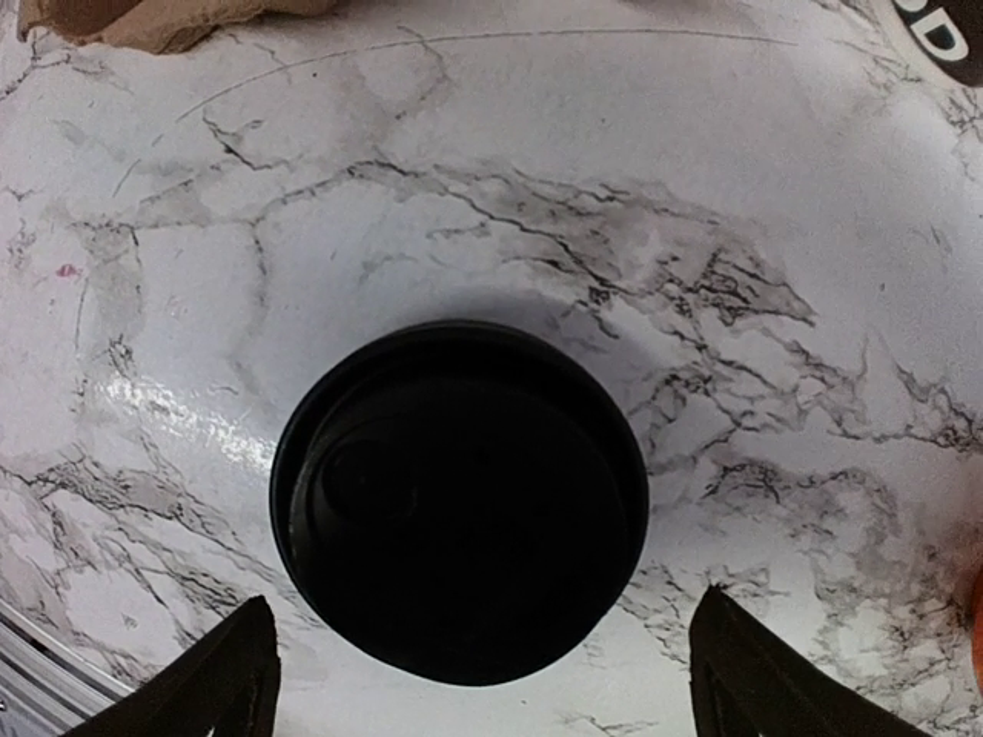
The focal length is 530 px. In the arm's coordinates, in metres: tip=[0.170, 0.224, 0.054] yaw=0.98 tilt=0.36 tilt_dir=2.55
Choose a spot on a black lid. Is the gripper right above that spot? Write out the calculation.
Black lid: at (458, 487)
Spot straight below the gripper: (484, 600)
Gap right in the image ≈ -0.005 m
Gap up in the image ≈ 0.026 m
Image right, in the arm's axes = (cos(yaw), sin(yaw)) = (cos(0.98), sin(0.98)) = (0.557, 0.830)
Image up, in the arm's axes = (-sin(yaw), cos(yaw)) = (-0.830, 0.557)
Move = gap right × image right + gap up × image up = -0.005 × (0.557, 0.830) + 0.026 × (-0.830, 0.557) = (-0.024, 0.010) m
New position = tip + move = (0.170, 0.224) + (-0.024, 0.010) = (0.146, 0.234) m
Distance to move = √((-0.024)² + 0.010²) = 0.026 m
Lined up (within 0.02 m)? 0.026 ≥ 0.02, so no
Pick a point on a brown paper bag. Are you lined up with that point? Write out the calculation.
Brown paper bag: at (158, 26)
Spot straight below the gripper: (484, 600)
Gap right in the image ≈ -0.066 m
Gap up in the image ≈ 0.122 m
Image right, in the arm's axes = (cos(yaw), sin(yaw)) = (cos(0.98), sin(0.98)) = (0.557, 0.830)
Image up, in the arm's axes = (-sin(yaw), cos(yaw)) = (-0.830, 0.557)
Move = gap right × image right + gap up × image up = -0.066 × (0.557, 0.830) + 0.122 × (-0.830, 0.557) = (-0.138, 0.013) m
New position = tip + move = (0.170, 0.224) + (-0.138, 0.013) = (0.032, 0.237) m
Distance to move = √((-0.138)² + 0.013²) = 0.139 m
Lined up (within 0.02 m)? 0.139 ≥ 0.02, so no
